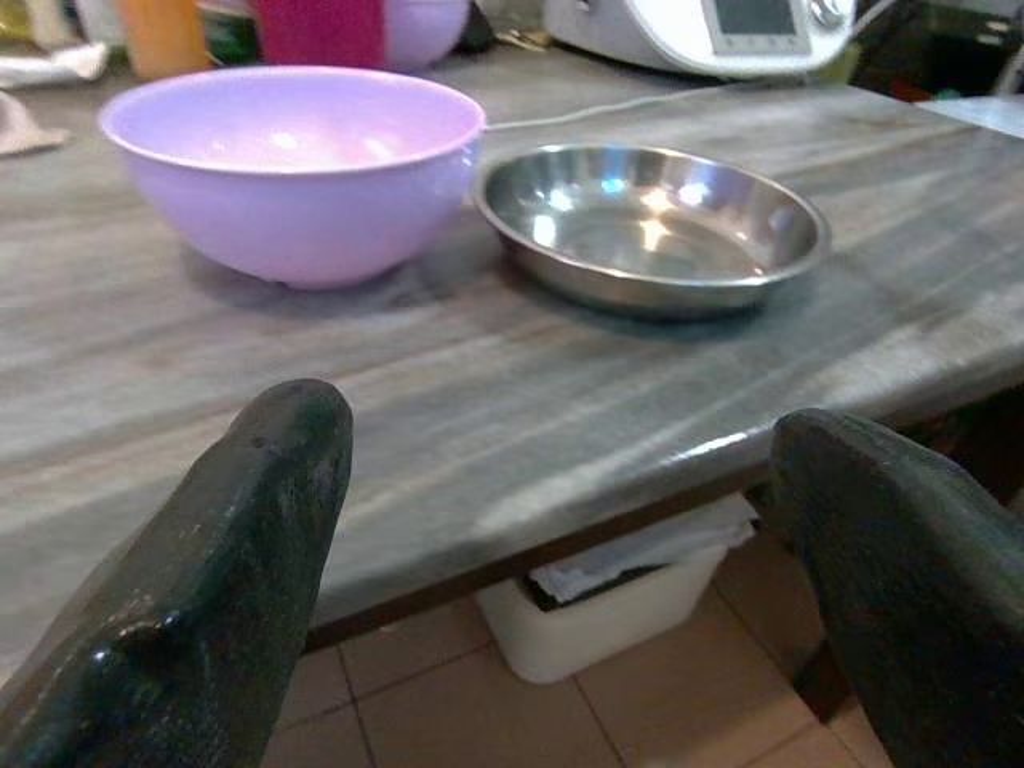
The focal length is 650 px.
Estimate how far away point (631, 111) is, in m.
0.513
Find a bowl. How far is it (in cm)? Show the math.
Position in the image: (368, 191)
Opposite edges: (128, 168), (470, 184)
Apparent size = √((470 - 128)² + (184 - 168)²) = 342 px
Actual size ≈ 11.9 cm
Distance from the camera = focal length · actual size / apparent size = 650 · 11.9 / 342 = 22.6 cm
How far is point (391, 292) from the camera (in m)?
0.272
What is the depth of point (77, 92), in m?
0.469
